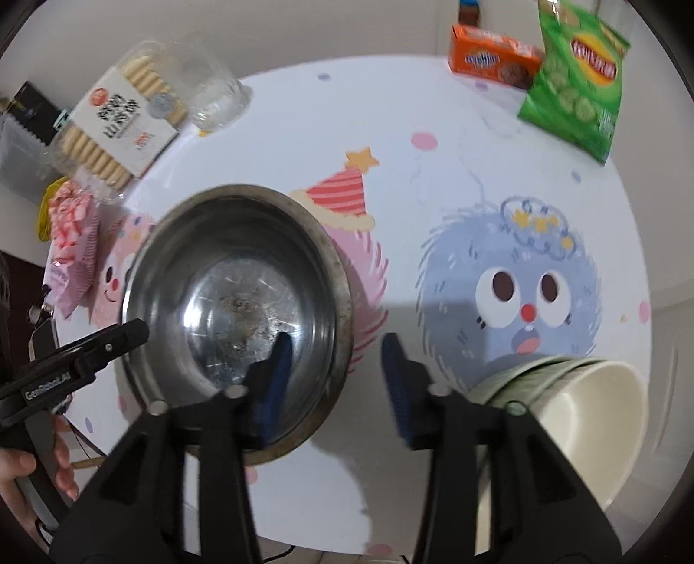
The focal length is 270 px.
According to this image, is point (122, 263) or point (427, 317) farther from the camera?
point (122, 263)

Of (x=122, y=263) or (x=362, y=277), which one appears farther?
(x=122, y=263)

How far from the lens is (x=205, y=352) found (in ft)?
0.64

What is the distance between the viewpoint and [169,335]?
187mm

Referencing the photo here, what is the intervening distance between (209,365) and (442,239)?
0.21 metres

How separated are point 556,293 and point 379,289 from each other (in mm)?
148

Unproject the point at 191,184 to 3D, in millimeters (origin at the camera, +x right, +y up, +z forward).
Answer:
(-158, 97, 250)

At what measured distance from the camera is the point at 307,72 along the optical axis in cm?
26.9

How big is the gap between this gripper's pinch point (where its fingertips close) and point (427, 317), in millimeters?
78

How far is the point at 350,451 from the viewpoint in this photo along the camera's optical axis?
0.524 ft

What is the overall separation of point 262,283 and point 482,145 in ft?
0.76

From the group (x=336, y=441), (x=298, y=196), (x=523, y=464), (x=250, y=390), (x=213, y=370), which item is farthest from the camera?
(x=298, y=196)

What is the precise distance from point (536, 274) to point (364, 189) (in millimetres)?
157

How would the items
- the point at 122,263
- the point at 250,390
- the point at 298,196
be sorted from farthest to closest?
the point at 122,263 > the point at 298,196 > the point at 250,390

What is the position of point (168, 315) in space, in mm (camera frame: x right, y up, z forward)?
(-139, -35, 189)

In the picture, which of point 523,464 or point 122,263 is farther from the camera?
point 122,263

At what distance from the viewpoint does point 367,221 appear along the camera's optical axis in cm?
20.2

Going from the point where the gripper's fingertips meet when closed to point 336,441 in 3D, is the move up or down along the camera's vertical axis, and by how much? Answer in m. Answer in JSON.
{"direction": "down", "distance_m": 0.084}

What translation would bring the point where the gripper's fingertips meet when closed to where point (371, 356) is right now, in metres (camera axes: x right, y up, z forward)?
(0.024, -0.021, 0.047)

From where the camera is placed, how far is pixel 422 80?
235mm

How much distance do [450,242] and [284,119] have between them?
21.0 cm

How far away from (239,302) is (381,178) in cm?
15.3

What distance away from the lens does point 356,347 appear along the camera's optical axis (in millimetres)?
179

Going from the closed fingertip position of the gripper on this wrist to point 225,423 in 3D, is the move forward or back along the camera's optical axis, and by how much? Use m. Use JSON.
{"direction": "back", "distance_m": 0.066}

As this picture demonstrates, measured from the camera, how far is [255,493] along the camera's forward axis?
0.521ft

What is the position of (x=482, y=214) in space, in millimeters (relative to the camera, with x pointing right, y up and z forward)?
(117, 47, 186)

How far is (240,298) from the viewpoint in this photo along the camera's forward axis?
203mm
